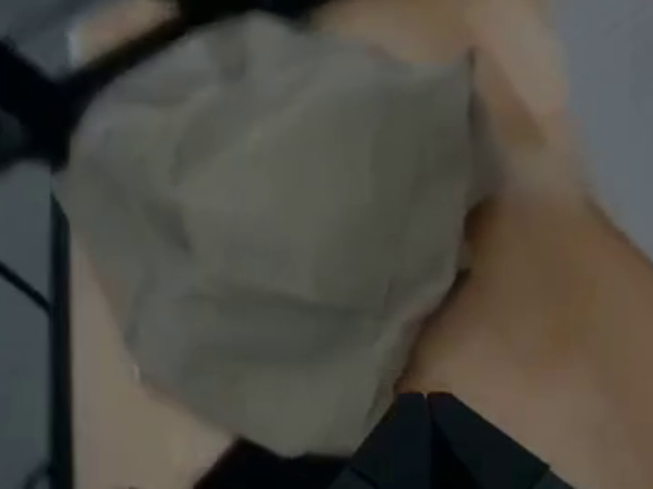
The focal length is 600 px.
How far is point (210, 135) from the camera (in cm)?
31.7
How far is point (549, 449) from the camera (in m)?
0.31
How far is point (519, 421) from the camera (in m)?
0.32
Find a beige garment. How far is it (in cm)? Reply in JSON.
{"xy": [276, 177], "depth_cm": 30.8}
